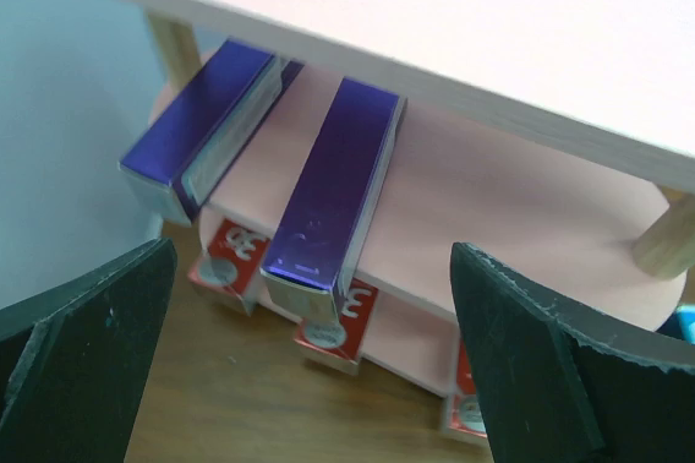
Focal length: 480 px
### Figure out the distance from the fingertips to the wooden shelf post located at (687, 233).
~0.226 metres

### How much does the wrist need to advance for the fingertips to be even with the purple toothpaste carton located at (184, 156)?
~0.121 metres

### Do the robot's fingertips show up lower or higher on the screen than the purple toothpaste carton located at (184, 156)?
lower

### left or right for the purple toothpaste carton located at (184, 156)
left

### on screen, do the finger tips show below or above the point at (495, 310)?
above

